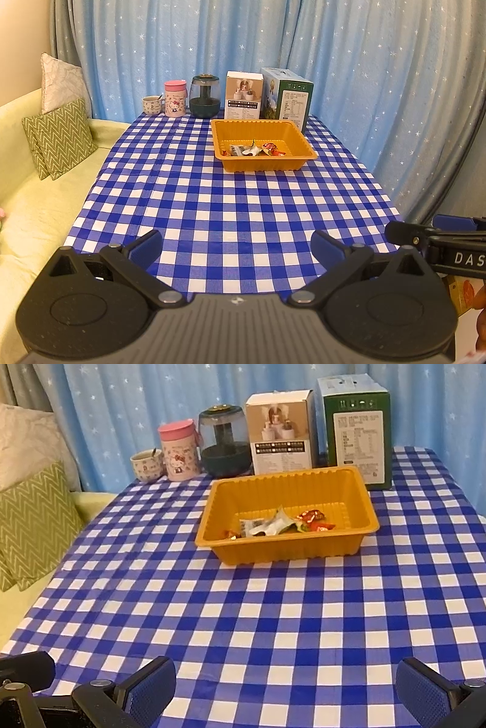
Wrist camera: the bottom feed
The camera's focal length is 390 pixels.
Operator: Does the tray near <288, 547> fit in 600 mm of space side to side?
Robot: yes
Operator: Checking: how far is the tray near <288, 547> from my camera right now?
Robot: Estimated at 0.591 m.
